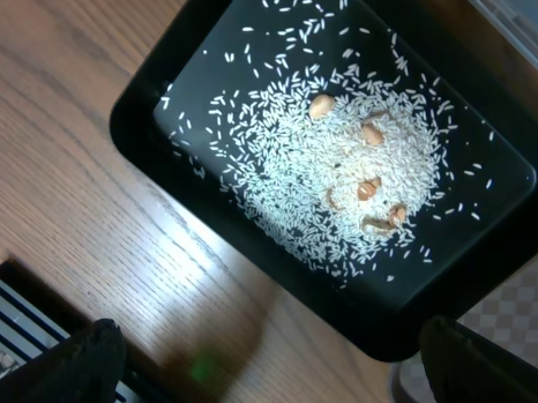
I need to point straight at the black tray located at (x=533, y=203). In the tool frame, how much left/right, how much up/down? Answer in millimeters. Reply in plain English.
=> The in-plane displacement from the gripper axis to the black tray located at (x=533, y=203) amounts to 189mm to the right and 43mm down.
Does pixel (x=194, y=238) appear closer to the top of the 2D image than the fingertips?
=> Yes.
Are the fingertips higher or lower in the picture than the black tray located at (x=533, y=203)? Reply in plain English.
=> The fingertips are lower in the picture.
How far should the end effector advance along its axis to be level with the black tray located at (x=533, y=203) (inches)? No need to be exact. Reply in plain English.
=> The black tray located at (x=533, y=203) lies ahead of the gripper tips, along the gripper axis, by 7in.
